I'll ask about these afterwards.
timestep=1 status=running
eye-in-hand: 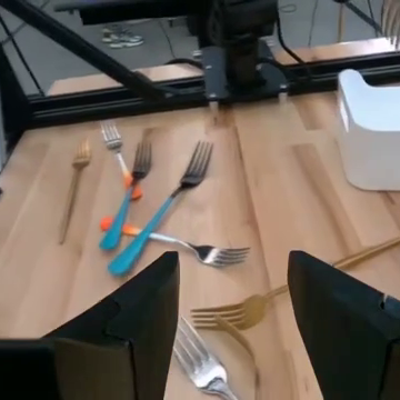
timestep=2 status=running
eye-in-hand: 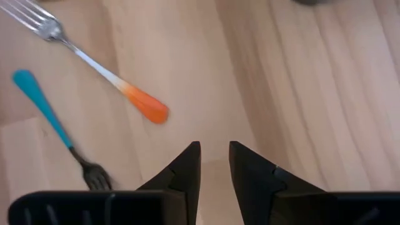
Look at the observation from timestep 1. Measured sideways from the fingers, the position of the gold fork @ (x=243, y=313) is 21 mm to the right.
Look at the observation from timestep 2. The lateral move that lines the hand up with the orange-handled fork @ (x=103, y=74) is 104 mm to the left.
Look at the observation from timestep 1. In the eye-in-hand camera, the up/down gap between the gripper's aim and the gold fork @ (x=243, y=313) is 136 mm down.
